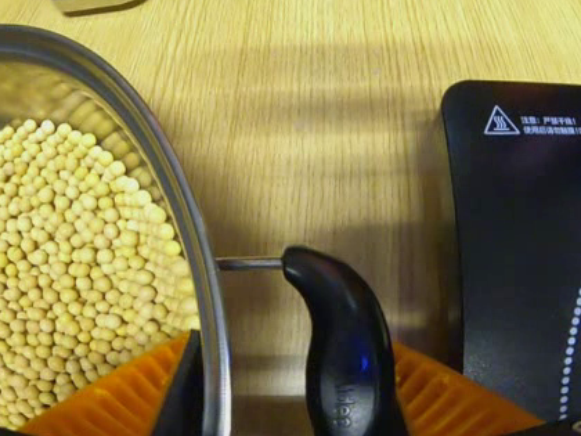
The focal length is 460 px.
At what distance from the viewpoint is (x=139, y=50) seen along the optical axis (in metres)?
0.20

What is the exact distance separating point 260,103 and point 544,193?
0.12 m

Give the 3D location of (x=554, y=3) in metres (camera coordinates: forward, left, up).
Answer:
(0.195, -0.158, 0.134)

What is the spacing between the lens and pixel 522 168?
12.9cm

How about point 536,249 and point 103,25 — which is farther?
point 103,25

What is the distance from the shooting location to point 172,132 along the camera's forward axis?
18.0cm

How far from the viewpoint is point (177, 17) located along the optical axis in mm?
203

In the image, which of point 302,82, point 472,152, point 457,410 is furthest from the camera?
point 302,82

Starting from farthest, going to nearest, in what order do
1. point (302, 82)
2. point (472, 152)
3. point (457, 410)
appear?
point (302, 82), point (472, 152), point (457, 410)

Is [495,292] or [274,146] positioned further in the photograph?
[274,146]

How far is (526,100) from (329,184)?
0.272 ft

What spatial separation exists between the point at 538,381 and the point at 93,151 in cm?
18.9

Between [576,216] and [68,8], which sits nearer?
[576,216]

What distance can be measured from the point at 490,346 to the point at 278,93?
0.460 feet

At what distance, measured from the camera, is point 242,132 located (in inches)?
7.01

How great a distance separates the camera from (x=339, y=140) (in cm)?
17.4

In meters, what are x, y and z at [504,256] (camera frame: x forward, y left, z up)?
(0.122, -0.064, -0.015)

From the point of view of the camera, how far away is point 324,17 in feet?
0.65

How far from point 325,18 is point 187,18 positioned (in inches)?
2.86

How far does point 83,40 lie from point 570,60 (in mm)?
263

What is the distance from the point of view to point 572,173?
0.416ft

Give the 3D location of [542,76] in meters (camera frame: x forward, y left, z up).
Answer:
(0.180, -0.125, 0.073)

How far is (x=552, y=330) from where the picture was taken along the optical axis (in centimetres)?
11.3
